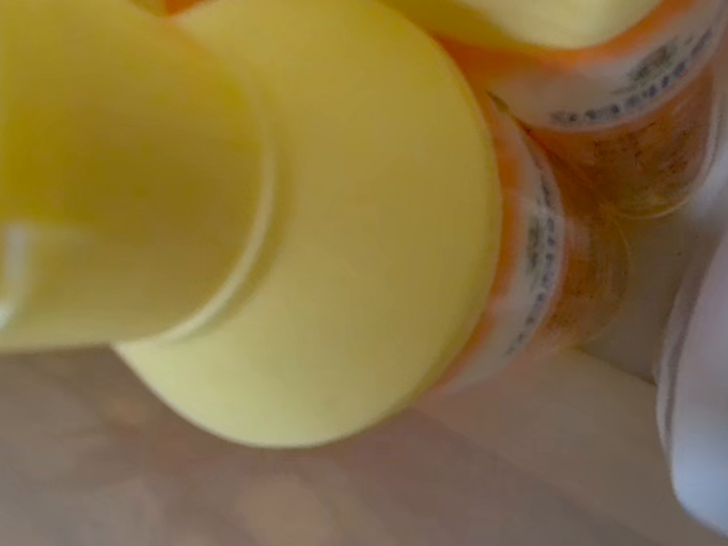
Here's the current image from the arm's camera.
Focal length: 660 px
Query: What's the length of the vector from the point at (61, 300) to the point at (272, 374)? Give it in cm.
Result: Roughly 3 cm.
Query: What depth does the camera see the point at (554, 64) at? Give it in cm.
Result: Roughly 8 cm.
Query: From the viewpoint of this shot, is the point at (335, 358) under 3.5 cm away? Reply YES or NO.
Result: NO.
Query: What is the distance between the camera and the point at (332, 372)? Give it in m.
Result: Roughly 0.07 m.
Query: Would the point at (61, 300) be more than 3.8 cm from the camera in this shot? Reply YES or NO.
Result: YES.
